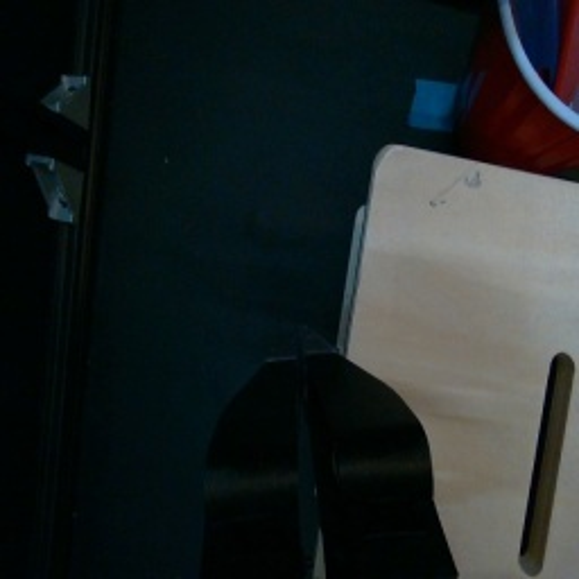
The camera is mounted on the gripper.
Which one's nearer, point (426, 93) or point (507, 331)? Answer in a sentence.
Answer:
Of point (507, 331) and point (426, 93), the one nearer the lens is point (507, 331).
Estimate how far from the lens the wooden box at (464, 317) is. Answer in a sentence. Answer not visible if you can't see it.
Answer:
Measured from the camera, the wooden box at (464, 317) is 129 millimeters away.
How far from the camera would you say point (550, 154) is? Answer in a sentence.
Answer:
Point (550, 154) sits 149 millimeters from the camera.
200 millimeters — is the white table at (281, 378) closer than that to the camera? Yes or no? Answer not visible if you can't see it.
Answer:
not visible
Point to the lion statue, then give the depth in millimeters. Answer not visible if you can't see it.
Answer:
not visible
